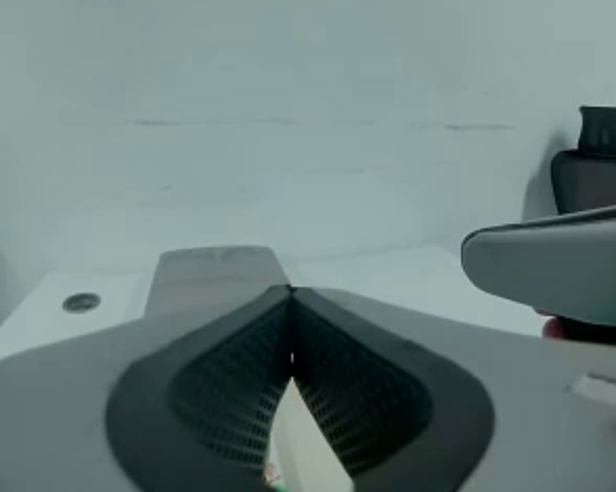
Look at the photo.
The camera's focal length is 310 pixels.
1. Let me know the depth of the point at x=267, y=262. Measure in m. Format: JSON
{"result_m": 0.532}
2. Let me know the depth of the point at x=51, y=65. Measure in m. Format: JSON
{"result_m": 0.425}
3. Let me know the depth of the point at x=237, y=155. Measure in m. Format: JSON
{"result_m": 0.607}
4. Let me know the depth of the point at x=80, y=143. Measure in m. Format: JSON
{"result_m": 0.503}
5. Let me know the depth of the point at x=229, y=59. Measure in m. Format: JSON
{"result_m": 0.526}
